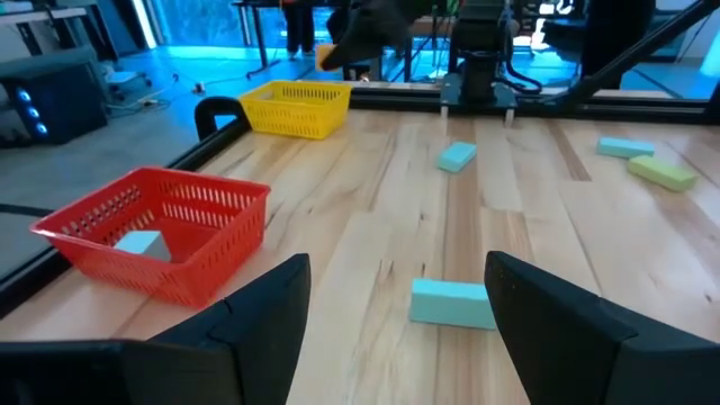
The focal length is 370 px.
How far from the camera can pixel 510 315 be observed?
0.298 ft

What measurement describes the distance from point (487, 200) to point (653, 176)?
20.4 cm

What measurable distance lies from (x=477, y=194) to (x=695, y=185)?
0.832 ft

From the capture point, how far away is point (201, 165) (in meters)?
0.489

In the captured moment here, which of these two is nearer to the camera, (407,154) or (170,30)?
(407,154)

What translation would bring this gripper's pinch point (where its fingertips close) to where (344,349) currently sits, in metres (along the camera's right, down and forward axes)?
(-0.023, 0.079, 0.140)

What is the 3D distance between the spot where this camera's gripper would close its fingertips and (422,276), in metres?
0.204

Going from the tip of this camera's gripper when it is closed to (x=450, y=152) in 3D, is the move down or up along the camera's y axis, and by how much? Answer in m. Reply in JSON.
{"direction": "up", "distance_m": 0.088}

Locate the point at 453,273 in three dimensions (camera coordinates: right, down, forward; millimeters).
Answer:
(76, 57, 307)

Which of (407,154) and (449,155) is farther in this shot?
(407,154)

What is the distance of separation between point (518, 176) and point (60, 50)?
13.102 ft

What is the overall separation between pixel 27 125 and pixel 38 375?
356.7cm

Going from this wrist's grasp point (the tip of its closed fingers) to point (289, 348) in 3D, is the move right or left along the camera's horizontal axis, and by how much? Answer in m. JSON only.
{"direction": "left", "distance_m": 0.028}

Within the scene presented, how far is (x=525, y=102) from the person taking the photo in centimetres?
60.6

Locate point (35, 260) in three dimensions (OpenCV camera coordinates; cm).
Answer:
(-28.0, 4.6, 30.8)

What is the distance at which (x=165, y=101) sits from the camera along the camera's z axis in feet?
11.249

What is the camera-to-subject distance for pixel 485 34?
55.0 centimetres

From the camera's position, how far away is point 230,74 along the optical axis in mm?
3860

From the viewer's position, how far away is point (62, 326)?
0.883 feet

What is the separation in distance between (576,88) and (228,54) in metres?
4.727

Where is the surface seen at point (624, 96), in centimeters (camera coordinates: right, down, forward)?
(45.6, -19.2, 62.9)

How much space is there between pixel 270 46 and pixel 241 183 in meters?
4.526

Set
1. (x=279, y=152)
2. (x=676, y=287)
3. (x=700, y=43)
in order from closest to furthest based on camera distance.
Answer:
(x=676, y=287) < (x=279, y=152) < (x=700, y=43)

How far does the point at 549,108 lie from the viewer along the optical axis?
60.0 centimetres

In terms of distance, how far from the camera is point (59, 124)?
264.6 cm

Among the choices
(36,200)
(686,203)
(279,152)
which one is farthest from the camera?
(36,200)

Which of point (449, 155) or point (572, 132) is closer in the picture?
point (449, 155)
